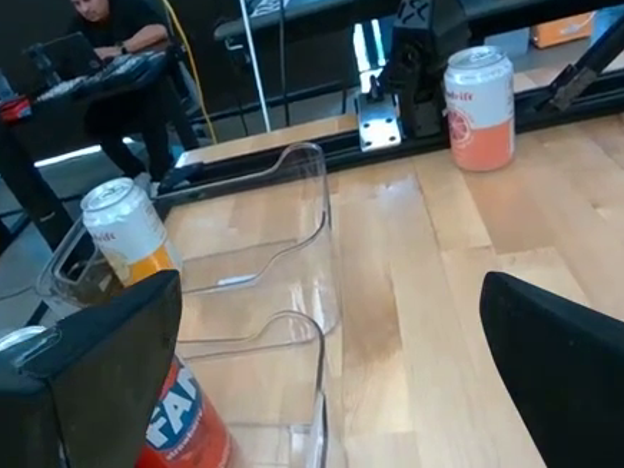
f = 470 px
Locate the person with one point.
column 106, row 25

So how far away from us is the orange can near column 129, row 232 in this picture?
about 0.439 m

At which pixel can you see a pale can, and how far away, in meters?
column 480, row 105, 0.466 m

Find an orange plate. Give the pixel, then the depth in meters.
I don't see any orange plate in this image.

